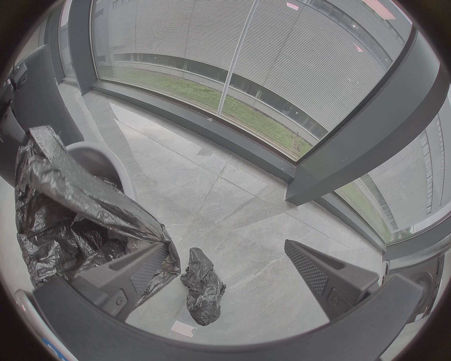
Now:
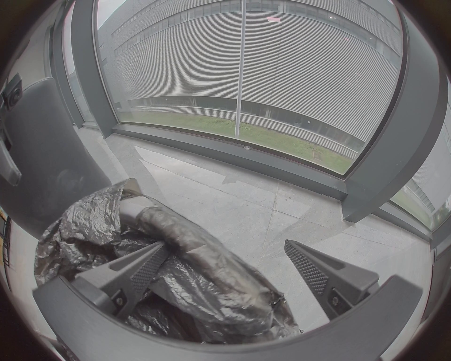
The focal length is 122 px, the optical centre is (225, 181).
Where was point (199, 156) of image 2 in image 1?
[167, 121]
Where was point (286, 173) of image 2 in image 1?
[239, 147]
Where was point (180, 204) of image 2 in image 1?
[141, 160]
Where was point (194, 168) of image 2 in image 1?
[160, 131]
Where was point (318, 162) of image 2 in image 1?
[274, 145]
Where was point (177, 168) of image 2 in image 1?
[145, 129]
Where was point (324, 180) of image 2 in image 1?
[274, 161]
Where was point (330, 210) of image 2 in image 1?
[274, 188]
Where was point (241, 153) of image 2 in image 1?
[204, 123]
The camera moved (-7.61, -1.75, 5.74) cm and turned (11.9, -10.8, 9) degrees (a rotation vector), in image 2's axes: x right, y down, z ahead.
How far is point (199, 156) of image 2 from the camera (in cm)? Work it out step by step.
Same point in image 1: (167, 121)
Lens distortion: too large to triangulate
Depth by eye ≈ 46.6 cm
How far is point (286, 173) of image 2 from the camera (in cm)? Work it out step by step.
Same point in image 1: (239, 147)
Lens distortion: too large to triangulate
Depth by eye ≈ 36.0 cm
